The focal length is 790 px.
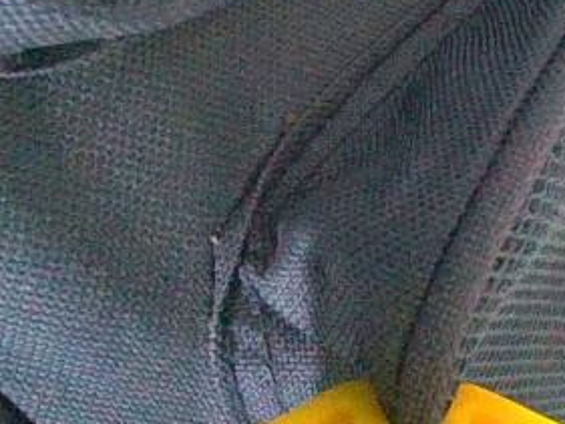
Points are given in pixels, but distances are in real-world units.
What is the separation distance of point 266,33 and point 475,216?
0.038 meters

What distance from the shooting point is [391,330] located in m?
0.084

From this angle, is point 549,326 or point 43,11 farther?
point 549,326

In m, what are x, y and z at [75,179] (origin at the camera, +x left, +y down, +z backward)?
(0.023, -0.004, -0.091)

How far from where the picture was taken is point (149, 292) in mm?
96

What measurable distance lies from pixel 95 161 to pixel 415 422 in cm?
4.5

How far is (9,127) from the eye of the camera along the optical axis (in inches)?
3.45

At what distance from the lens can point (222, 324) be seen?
98mm

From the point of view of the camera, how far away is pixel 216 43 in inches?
3.86

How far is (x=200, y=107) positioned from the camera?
0.097m

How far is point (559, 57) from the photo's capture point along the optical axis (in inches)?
3.63

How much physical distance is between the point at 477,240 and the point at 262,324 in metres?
0.029

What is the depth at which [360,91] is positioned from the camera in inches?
4.07

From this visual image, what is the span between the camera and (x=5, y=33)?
0.078m

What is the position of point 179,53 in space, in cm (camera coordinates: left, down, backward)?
(1.2, -1.9, -9.6)

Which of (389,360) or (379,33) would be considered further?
(379,33)

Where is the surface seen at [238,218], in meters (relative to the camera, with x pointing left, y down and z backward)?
(0.005, 0.001, -0.097)
